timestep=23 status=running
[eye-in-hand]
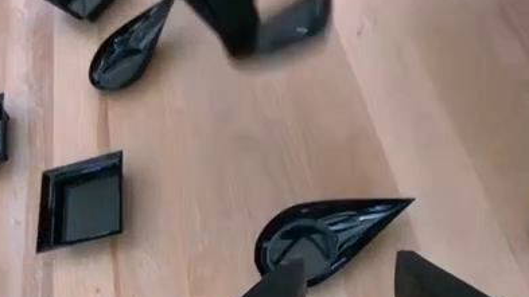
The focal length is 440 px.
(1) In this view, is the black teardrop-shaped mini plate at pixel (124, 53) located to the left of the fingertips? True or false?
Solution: true
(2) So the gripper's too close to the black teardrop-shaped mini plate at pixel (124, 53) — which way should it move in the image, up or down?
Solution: down
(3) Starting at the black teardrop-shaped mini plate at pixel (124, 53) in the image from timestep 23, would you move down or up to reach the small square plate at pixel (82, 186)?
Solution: down
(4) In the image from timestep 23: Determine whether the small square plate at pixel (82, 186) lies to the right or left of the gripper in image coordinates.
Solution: left
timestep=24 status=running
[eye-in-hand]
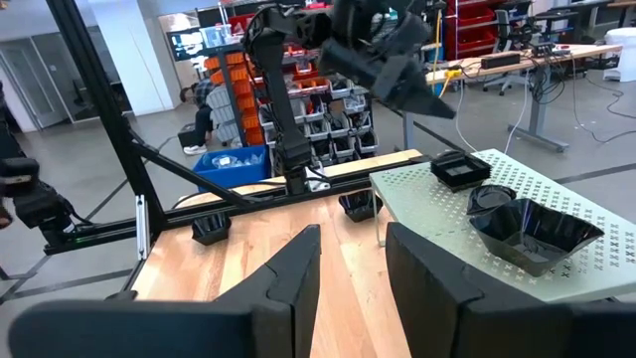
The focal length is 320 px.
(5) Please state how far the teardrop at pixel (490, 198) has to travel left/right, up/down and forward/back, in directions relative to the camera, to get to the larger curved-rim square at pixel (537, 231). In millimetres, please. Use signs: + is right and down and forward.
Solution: [24, 33, -52]
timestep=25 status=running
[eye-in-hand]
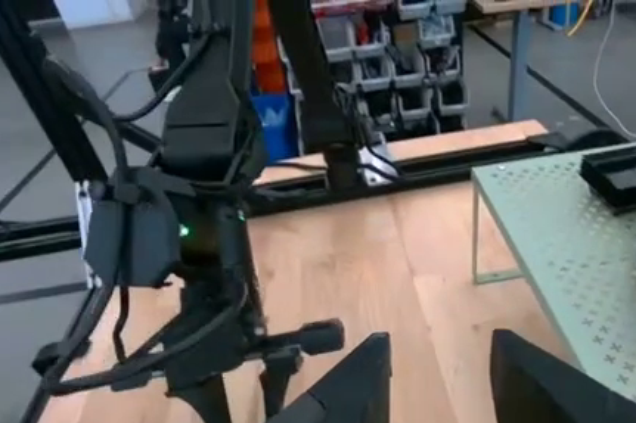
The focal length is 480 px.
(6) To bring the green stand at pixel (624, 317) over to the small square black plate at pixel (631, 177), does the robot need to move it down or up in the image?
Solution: up
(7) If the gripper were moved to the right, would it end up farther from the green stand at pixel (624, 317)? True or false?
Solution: false
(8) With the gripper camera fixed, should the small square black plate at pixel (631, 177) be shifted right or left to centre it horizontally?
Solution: left
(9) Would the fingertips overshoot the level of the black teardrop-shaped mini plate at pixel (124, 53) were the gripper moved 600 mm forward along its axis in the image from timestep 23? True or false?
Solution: true
